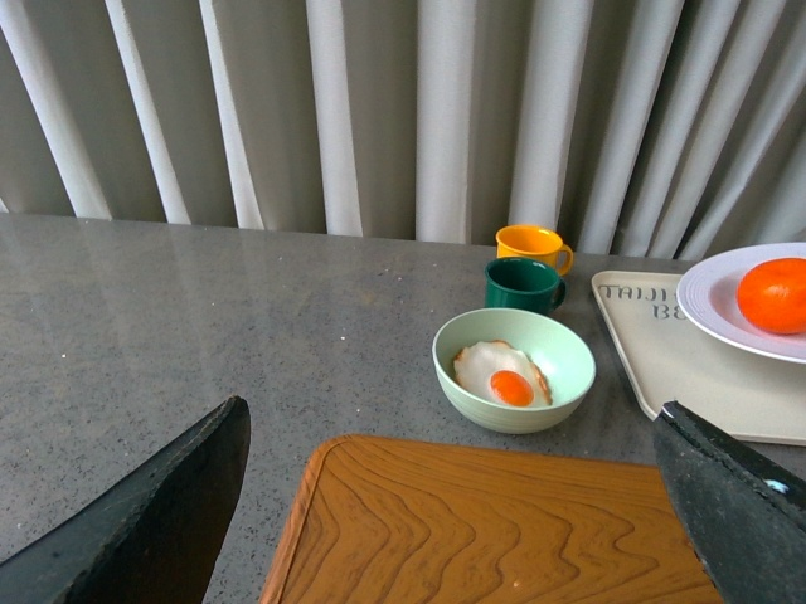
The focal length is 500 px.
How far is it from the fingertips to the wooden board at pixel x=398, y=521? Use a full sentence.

The straight-line distance between the gripper tips and the wooden board at pixel x=398, y=521 is 0.25m.

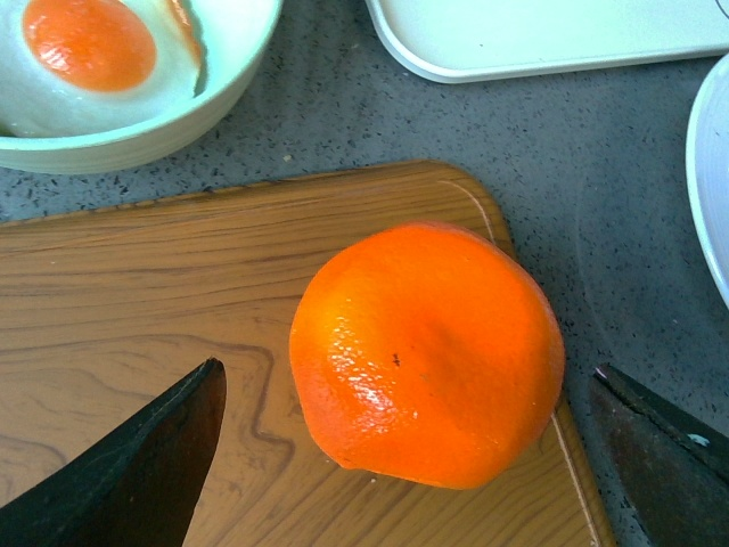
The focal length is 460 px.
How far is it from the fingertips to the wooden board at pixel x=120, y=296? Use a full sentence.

The straight-line distance between the gripper tips and the wooden board at pixel x=120, y=296 is 0.10m.

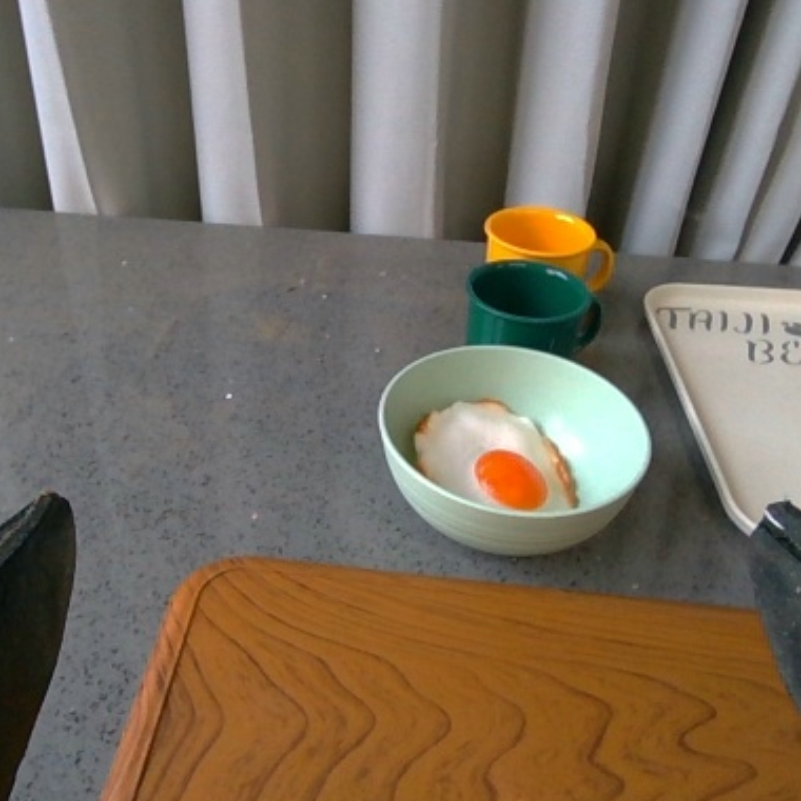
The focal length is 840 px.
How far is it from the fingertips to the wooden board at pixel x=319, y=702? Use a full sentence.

The straight-line distance between the gripper tips and the wooden board at pixel x=319, y=702 is 0.25m.

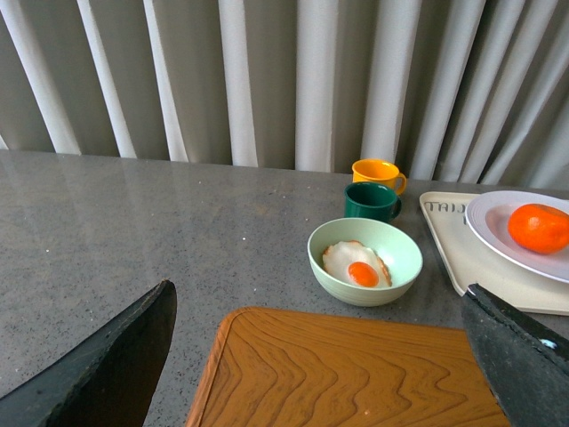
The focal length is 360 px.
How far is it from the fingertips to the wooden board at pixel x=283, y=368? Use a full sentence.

The straight-line distance between the gripper tips and the wooden board at pixel x=283, y=368 is 0.25m.

